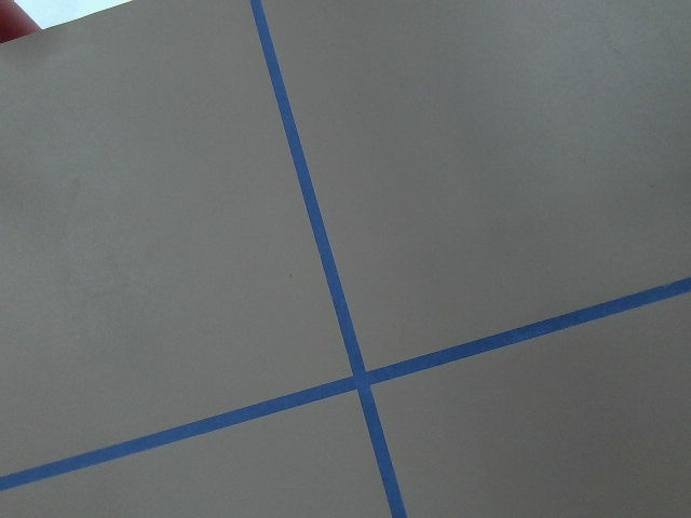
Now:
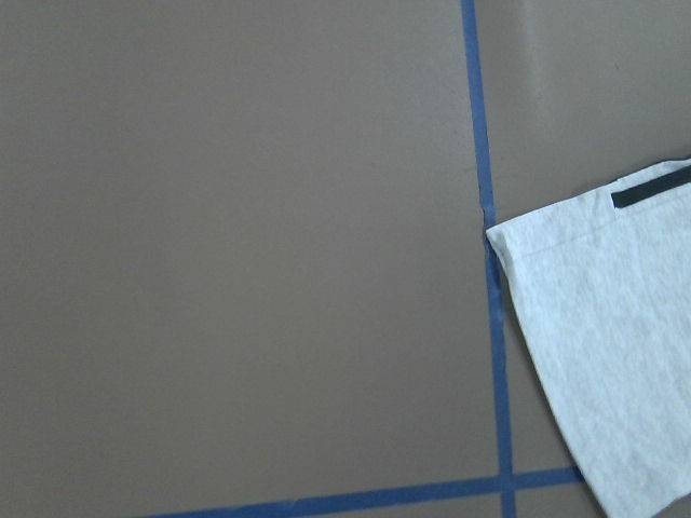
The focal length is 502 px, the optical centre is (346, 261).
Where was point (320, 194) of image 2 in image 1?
[651, 46]
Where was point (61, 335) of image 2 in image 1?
[536, 176]
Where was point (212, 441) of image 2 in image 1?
[656, 211]
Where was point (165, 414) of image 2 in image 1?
[619, 203]
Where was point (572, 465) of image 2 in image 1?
out of view
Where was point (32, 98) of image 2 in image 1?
[457, 58]
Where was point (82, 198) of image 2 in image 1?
[510, 99]
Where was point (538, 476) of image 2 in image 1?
out of view
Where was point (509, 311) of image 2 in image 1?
out of view
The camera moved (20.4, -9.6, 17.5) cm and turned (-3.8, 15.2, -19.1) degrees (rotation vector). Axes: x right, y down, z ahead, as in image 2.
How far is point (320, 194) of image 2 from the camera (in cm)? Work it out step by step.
Same point in image 1: (651, 46)
Lens distortion: small
Corrected for the turn = (651, 46) rotated by (3.8, -15.2, 19.1) degrees = (548, 117)
Disparity in x = 548 - 320 = 228 px
Pixels from centre = 548 - 346 = 202 px
Depth = (focal length × move right - pixels from centre × move ahead) / disparity = (502 × 20.4 - 202 × 17.5) / 228 = (10240.8 - 3535) / 228 = 6705.8 / 228 = 29.4 cm
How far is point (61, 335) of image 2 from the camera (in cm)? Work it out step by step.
Same point in image 1: (536, 176)
Lens distortion: small
Corrected for the turn = (536, 176) rotated by (3.8, -15.2, 19.1) degrees = (419, 191)
Disparity in x = 419 - 61 = 358 px
Pixels from centre = 419 - 346 = 73 px
Depth = (focal length × move right - pixels from centre × move ahead) / disparity = (502 × 20.4 - 73 × 17.5) / 358 = (10240.8 - 1277.5) / 358 = 8963.3 / 358 = 25.0 cm
